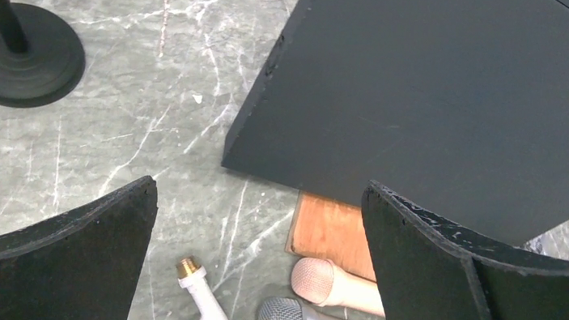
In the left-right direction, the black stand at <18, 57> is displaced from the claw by 24.2 cm to the left.
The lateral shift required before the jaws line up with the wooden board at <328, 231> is 7.0 cm to the right.
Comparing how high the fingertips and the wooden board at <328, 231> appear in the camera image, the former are higher.
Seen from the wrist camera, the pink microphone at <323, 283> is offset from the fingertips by 5.7 cm to the right.
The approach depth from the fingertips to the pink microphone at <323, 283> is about 3.5 cm.
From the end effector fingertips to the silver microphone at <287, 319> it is 24.4 cm.
